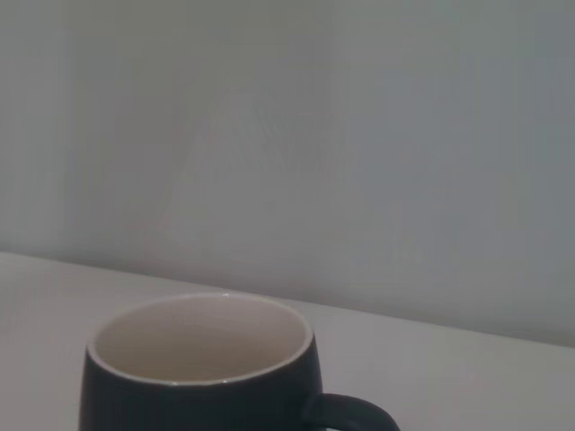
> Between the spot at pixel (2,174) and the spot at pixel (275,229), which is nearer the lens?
The spot at pixel (275,229).
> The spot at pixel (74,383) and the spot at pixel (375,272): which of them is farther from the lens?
The spot at pixel (375,272).
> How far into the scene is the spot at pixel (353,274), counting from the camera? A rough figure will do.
About 19 inches.
